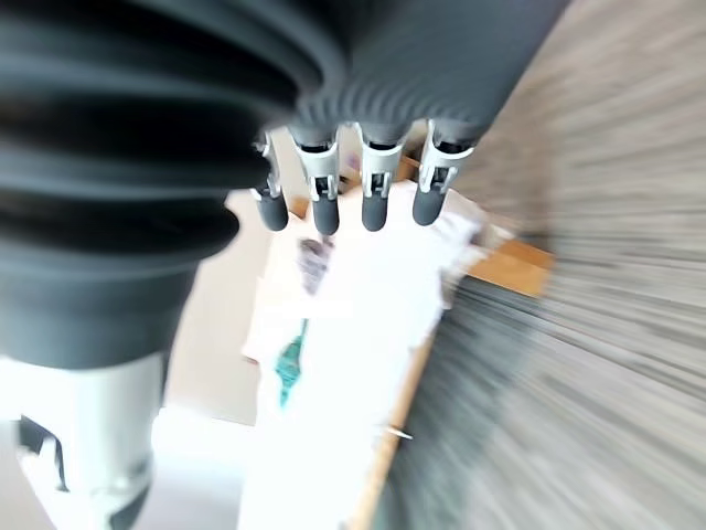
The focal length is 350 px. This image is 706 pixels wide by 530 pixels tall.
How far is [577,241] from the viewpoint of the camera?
2.635ft

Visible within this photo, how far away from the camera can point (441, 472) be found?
41.22 inches

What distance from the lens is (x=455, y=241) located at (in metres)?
0.79

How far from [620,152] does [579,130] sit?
16.4 centimetres

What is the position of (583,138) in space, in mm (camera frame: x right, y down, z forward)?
(612, -355, 866)

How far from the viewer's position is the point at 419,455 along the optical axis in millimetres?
1172

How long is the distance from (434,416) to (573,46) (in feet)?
3.84

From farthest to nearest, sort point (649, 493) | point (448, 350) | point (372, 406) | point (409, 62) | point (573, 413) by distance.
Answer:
point (448, 350) > point (372, 406) > point (573, 413) > point (649, 493) > point (409, 62)

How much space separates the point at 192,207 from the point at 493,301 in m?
1.07

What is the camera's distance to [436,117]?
0.09 meters

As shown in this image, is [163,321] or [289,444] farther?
[289,444]

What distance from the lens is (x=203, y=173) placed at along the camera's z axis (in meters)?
0.06

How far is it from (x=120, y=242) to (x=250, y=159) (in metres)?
0.03

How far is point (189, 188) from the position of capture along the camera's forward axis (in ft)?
0.20

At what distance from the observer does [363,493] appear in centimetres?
91.5

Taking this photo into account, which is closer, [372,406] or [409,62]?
[409,62]

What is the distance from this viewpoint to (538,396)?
79.3cm

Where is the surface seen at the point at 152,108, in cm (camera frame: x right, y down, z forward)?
(-2.9, -2.7, 5.5)

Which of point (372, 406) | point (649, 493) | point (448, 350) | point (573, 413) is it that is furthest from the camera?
point (448, 350)

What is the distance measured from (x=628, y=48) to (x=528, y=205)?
0.40 m

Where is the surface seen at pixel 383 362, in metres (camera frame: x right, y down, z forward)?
(0.115, 0.197, 0.849)

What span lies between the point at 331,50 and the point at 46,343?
77 mm

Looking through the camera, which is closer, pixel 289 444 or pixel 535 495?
pixel 535 495
